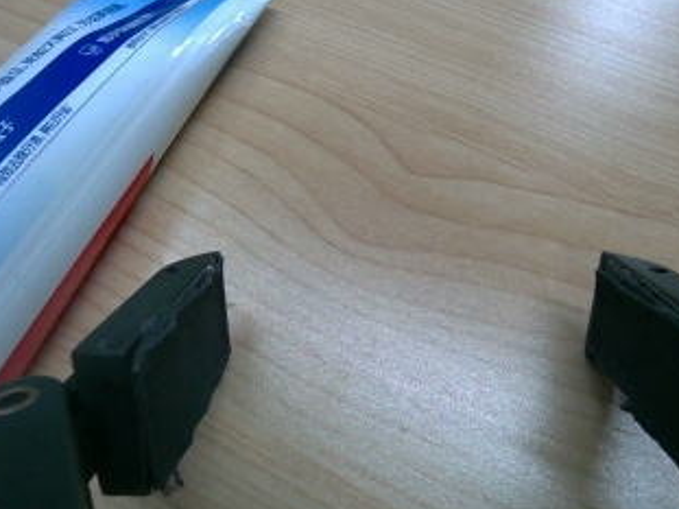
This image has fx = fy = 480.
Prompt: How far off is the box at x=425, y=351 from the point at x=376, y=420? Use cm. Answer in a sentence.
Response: The camera can't see the box from here.

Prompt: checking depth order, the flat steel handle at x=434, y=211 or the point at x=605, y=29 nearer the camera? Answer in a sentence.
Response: I don't see the flat steel handle anywhere in the frame.

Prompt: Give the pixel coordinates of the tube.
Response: x=44, y=134

